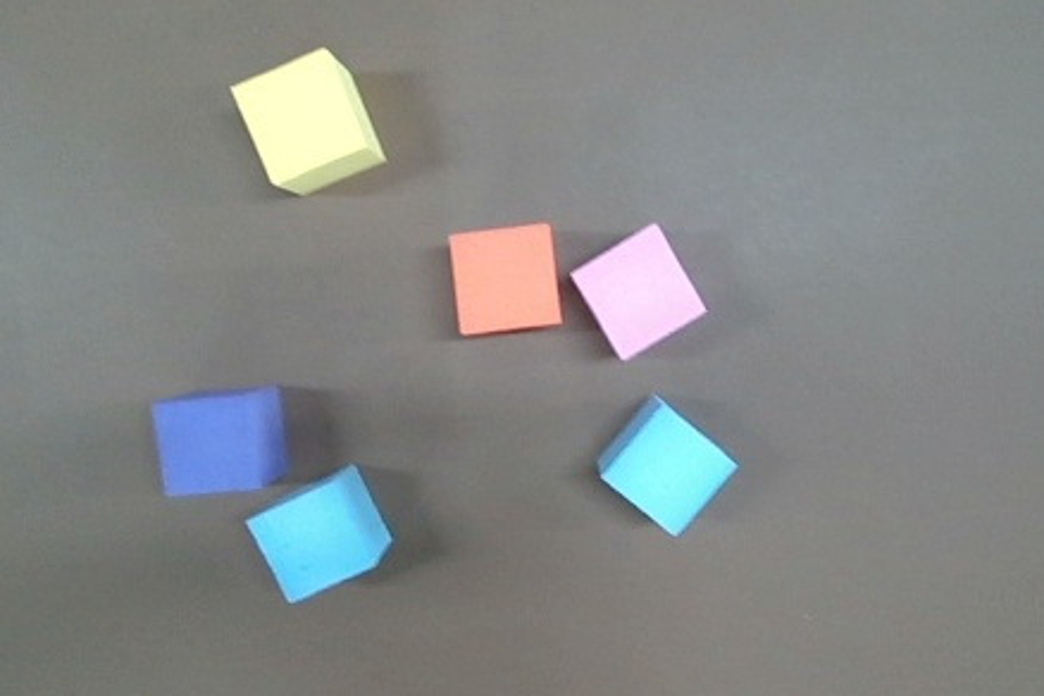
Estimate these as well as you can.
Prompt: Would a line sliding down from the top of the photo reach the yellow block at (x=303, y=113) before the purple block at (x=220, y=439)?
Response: yes

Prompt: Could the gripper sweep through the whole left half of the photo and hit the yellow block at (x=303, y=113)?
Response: yes

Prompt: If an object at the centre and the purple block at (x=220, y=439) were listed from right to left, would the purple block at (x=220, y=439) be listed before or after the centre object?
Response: after

